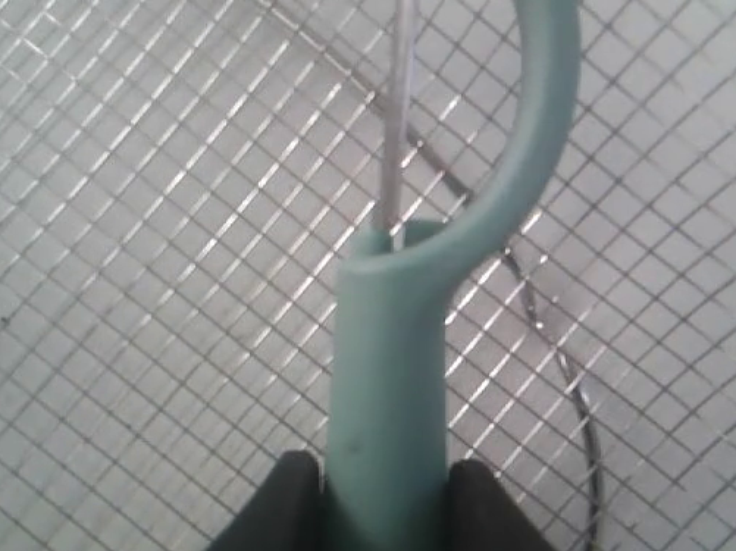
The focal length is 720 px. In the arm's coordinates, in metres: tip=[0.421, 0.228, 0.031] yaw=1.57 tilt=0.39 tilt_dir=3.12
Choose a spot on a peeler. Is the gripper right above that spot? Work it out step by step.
Peeler: pixel (387, 369)
Where the gripper would land: (381, 512)
Error right in the image: about 0.000 m
Error up in the image: about 0.024 m
Image right, in the arm's axes = (cos(yaw), sin(yaw)) = (cos(1.57), sin(1.57)) = (0.001, 1.000)
Image up, in the arm's axes = (-sin(yaw), cos(yaw)) = (-1.000, 0.001)
Move = error right * image right + error up * image up = 0.000 * (0.001, 1.000) + 0.024 * (-1.000, 0.001) = (-0.024, 0.000) m
Target = tip + move = (0.421, 0.228) + (-0.024, 0.000) = (0.397, 0.228) m
Distance to move = sqrt((-0.024)^2 + 0.000^2) = 0.024 m
Lined up (within 0.02 m)? 0.024 >= 0.02, so no
